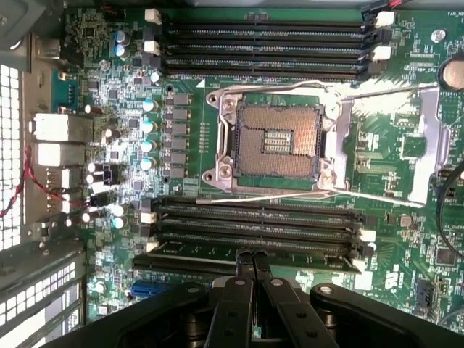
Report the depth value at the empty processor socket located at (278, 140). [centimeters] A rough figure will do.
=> I'd estimate 20 cm.
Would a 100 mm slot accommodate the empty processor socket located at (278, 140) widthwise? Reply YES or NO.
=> YES.
